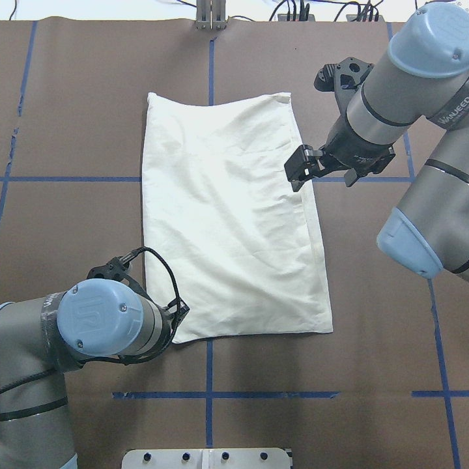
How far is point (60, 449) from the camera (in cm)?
46.8
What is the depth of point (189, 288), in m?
0.799
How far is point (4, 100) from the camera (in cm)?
96.0
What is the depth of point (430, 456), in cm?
72.9
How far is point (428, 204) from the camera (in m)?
0.468
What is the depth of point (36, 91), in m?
0.967
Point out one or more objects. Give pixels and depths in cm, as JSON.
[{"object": "black cables on back desk", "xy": [294, 8], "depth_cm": 113.8}]
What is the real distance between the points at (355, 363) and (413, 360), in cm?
10.0
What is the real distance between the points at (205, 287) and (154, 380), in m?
0.177
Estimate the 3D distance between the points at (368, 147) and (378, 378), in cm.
41.3
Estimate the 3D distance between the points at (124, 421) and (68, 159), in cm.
50.7
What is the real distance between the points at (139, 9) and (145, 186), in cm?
59.6
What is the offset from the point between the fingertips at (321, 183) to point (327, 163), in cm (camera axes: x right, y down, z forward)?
-1.0, -1.8, -8.9
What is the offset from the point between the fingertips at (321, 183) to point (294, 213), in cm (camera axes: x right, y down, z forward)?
-2.0, 4.1, 14.2
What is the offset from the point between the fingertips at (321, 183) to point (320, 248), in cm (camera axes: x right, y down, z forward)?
2.3, 10.7, 11.7
